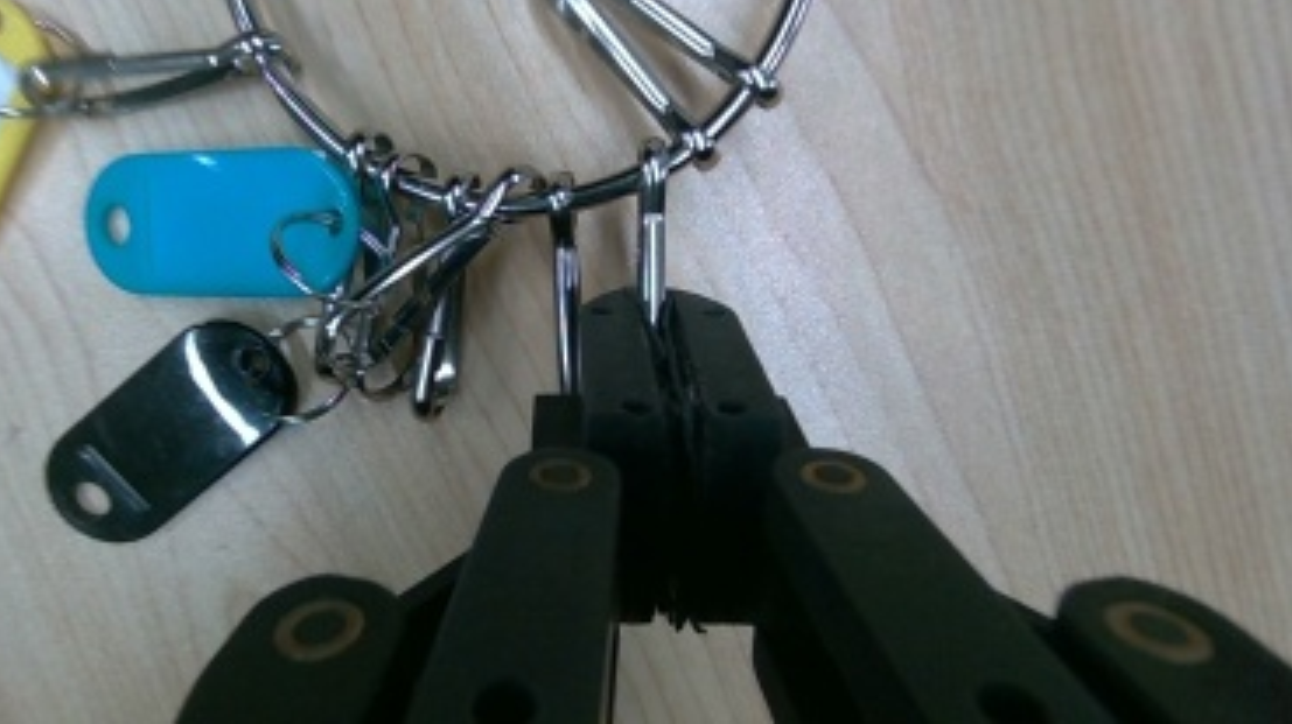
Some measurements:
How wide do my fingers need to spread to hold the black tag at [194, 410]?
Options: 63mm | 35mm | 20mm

20mm

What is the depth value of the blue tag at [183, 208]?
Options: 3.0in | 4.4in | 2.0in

4.4in

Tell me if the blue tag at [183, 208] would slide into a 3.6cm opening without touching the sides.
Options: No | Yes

Yes

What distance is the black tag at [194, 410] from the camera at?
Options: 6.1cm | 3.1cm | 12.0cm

12.0cm

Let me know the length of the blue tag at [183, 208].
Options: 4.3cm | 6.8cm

4.3cm

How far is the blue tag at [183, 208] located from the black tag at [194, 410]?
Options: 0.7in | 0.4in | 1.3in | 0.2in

1.3in

